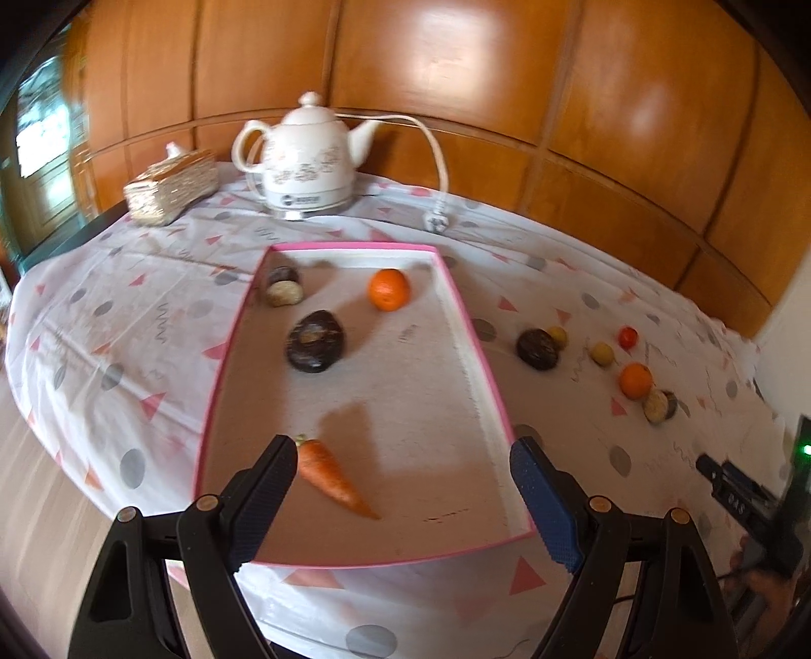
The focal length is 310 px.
Should the photographer's focus distance for the carrot be set farther or nearer compared with that for the white kettle?
[A] farther
[B] nearer
B
Is `depth(the carrot) - depth(the white kettle)` positive or negative?
[A] negative
[B] positive
A
